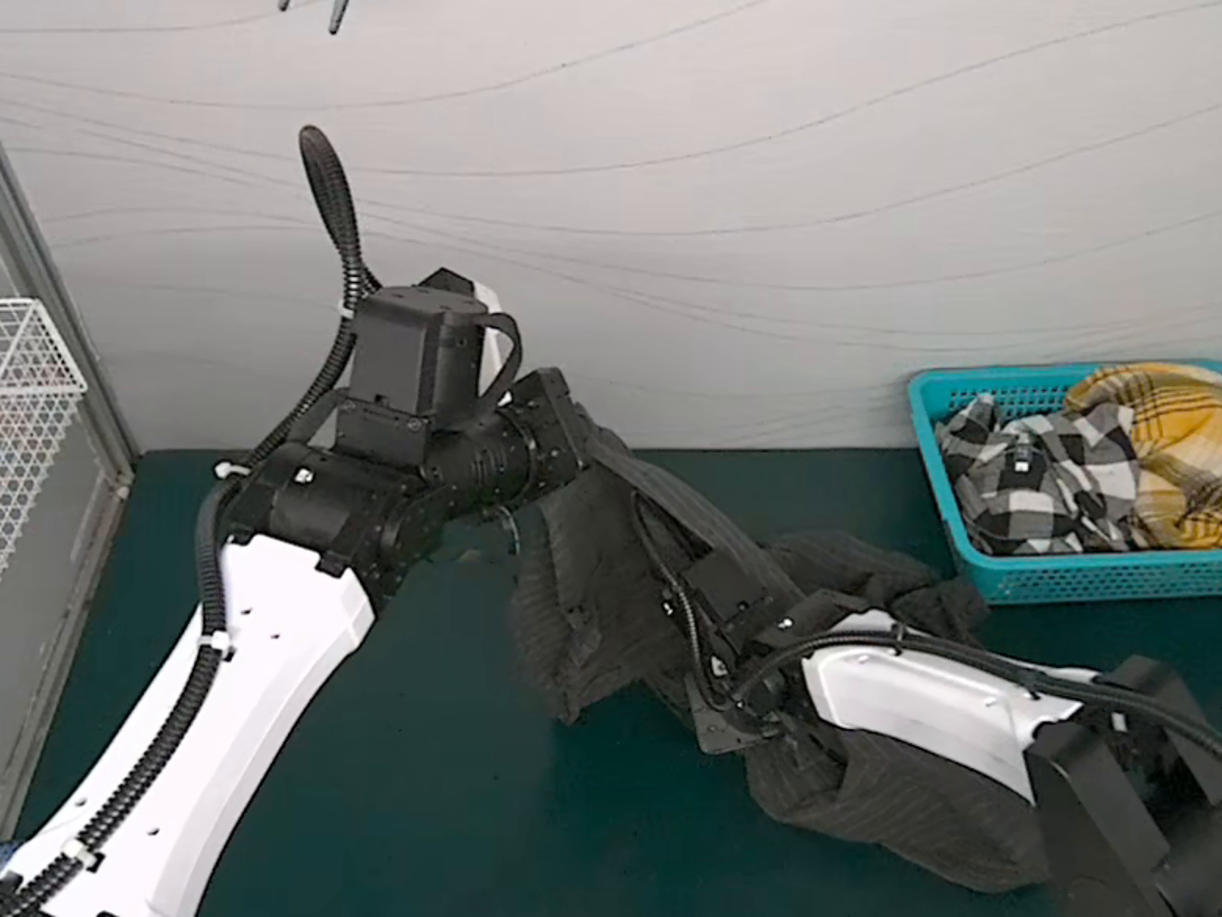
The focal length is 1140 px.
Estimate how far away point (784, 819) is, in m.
0.943
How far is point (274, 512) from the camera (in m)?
0.533
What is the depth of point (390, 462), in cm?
57.9
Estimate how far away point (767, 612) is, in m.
0.790
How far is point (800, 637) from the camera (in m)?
0.724
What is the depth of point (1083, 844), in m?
0.539
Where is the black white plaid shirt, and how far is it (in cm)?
(1038, 484), 108.0 cm
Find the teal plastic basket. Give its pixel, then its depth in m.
(992, 578), 1.060 m
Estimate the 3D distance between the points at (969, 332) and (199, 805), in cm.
95.2
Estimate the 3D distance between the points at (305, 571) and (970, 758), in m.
0.358
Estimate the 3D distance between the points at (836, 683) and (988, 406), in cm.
60.5
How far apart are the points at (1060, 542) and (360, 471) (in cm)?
72.9
